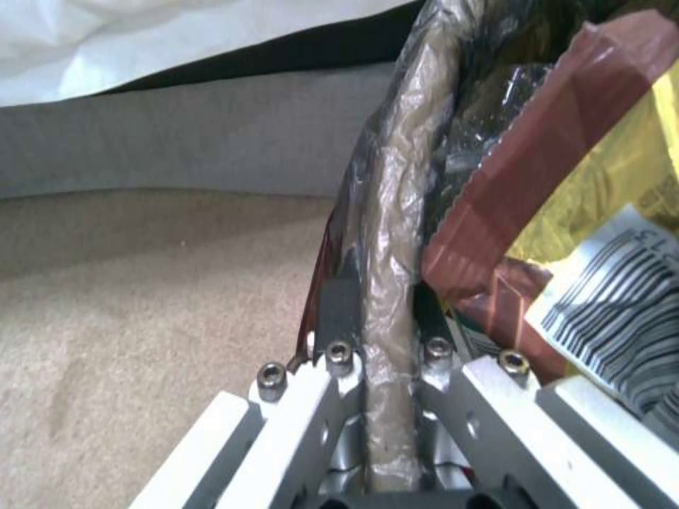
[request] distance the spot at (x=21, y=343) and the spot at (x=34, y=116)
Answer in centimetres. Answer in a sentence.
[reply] My estimate is 22.8 centimetres.
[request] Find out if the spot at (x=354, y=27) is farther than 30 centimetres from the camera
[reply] yes
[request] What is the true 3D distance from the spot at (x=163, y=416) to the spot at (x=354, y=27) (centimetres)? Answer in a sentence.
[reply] The distance is about 40.3 centimetres.
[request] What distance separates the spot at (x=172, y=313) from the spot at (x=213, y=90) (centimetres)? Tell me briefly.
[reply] Just about 22.9 centimetres.
